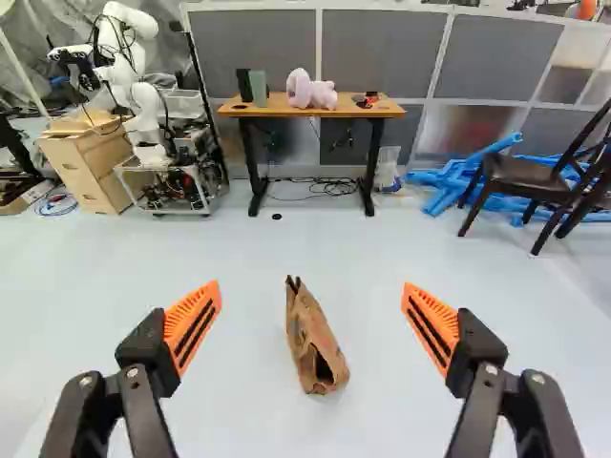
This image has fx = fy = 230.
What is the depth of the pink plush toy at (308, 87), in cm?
130.7
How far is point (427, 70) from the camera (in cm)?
160.7
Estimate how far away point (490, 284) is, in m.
1.253
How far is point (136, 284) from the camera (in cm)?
130.1
